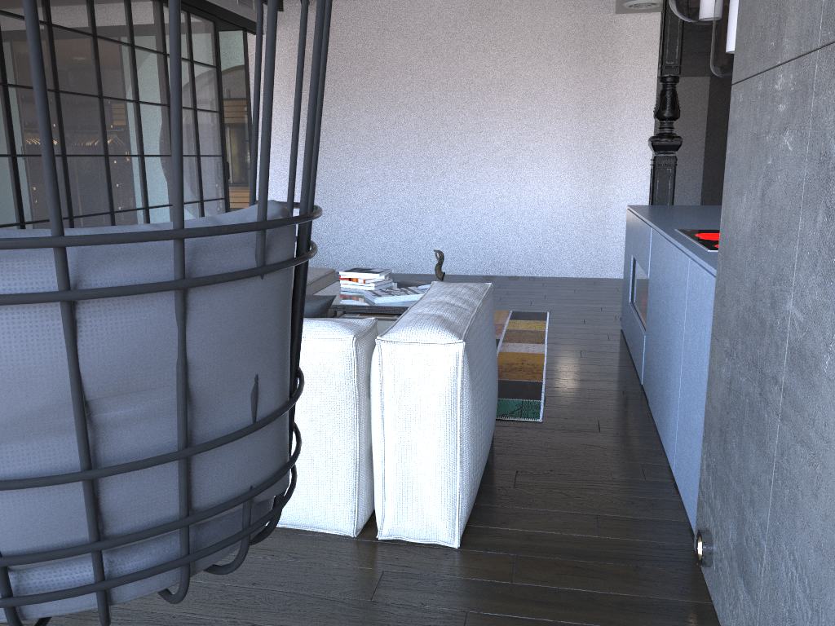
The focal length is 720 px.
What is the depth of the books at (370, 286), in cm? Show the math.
Endpoints: (340, 286), (394, 285)
Physical span ~ 32.6 cm
Span in the image = sqrt((394 - 340)**2 + (286 - 285)**2) = 54 px
Depth = focal length * physical span / span in the image = 720 * 32.6 / 54 = 434.7 cm
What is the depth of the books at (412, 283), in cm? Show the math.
Endpoints: (396, 282), (429, 285)
Physical span ~ 19.8 cm
Span in the image = sqrt((429 - 396)**2 + (285 - 282)**2) = 33 px
Depth = focal length * physical span / span in the image = 720 * 19.8 / 33 = 432.0 cm
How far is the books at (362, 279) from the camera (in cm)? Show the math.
Endpoints: (339, 278), (391, 278)
Physical span ~ 30.9 cm
Span in the image = 391 - 339 = 52 px
Depth = focal length * physical span / span in the image = 720 * 30.9 / 52 = 427.8 cm
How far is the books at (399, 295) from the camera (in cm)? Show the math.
Endpoints: (364, 298), (425, 291)
Physical span ~ 33.8 cm
Span in the image = sqrt((425 - 364)**2 + (298 - 291)**2) = 61 px
Depth = focal length * physical span / span in the image = 720 * 33.8 / 61 = 399.0 cm
